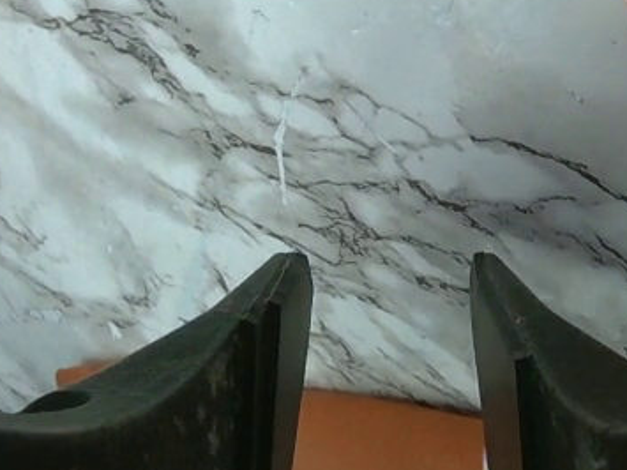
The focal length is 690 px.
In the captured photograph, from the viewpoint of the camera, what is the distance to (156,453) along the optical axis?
0.221 feet

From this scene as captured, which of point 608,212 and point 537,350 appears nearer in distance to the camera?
point 537,350

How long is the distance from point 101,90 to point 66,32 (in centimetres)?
1.9

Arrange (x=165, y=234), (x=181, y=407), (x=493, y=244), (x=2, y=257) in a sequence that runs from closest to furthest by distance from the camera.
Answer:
(x=181, y=407), (x=493, y=244), (x=165, y=234), (x=2, y=257)

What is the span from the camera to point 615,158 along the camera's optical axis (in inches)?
5.19

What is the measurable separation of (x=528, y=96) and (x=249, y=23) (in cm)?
7.2

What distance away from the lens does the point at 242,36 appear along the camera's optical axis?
6.82 inches

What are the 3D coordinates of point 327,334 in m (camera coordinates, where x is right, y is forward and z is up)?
(0.005, 0.213, -0.030)

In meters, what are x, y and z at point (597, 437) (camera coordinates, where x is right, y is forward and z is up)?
(0.019, 0.044, -0.013)

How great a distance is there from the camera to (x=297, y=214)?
0.637 feet

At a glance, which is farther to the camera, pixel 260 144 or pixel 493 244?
pixel 260 144

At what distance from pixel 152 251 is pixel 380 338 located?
0.291ft

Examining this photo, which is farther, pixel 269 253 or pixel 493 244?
pixel 269 253

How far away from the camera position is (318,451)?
0.23 meters

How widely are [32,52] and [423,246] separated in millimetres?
140

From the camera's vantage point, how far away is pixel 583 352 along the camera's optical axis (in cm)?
8.5

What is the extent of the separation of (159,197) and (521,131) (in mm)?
126

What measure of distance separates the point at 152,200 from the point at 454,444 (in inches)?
4.69

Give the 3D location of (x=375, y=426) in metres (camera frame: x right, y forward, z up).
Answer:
(0.019, 0.211, -0.057)

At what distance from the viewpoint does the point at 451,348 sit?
0.19 meters

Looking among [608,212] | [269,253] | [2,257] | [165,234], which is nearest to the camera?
[608,212]

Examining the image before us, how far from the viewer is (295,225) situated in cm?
19.7

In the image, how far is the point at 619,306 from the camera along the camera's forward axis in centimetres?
14.9
